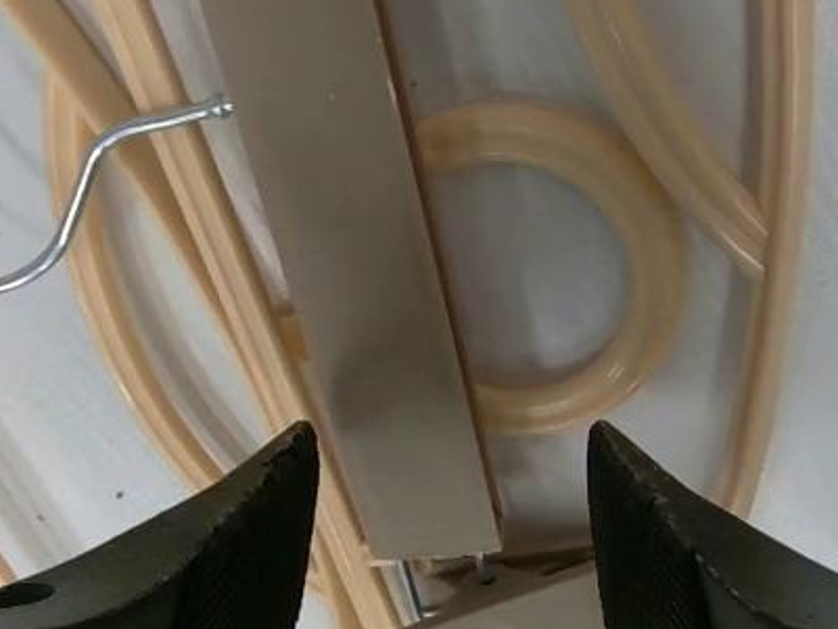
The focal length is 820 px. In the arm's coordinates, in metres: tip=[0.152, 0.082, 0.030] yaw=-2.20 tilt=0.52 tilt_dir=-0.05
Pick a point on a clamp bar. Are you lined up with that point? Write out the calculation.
Clamp bar: at (335, 216)
Spot straight below the gripper: (453, 429)
Gap right in the image ≈ -0.020 m
Gap up in the image ≈ 0.040 m
Image right, in the arm's axes = (cos(yaw), sin(yaw)) = (cos(-2.20), sin(-2.20)) = (-0.589, -0.808)
Image up, in the arm's axes = (-sin(yaw), cos(yaw)) = (0.808, -0.589)
Move = gap right × image right + gap up × image up = -0.020 × (-0.589, -0.808) + 0.040 × (0.808, -0.589) = (0.044, -0.007) m
Target = tip + move = (0.152, 0.082) + (0.044, -0.007) = (0.196, 0.075) m
Distance to move = √(0.044² + (-0.007)²) = 0.045 m
Lined up (within 0.02 m)? 0.045 ≥ 0.02, so no
